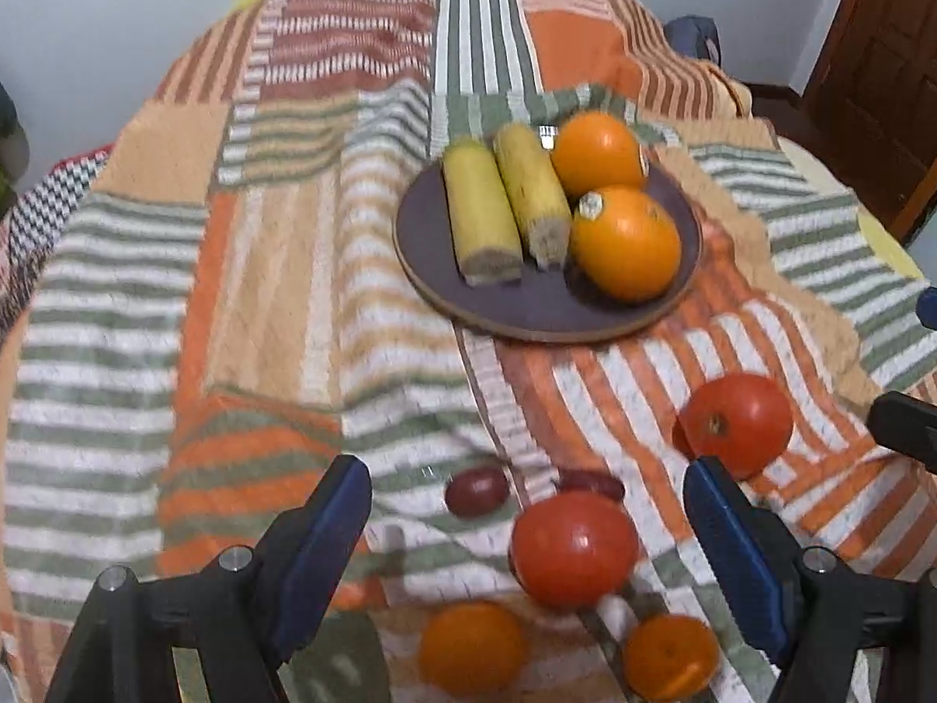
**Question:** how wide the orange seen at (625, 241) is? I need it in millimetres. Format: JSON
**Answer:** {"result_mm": 66}

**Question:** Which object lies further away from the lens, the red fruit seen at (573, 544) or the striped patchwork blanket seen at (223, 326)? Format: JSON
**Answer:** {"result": "striped patchwork blanket"}

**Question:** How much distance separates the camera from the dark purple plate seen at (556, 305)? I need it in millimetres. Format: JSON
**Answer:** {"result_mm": 260}

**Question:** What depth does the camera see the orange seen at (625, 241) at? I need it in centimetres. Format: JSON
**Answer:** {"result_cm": 23.5}

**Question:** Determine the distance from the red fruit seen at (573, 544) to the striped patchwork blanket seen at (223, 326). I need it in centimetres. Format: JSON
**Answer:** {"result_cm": 21.2}

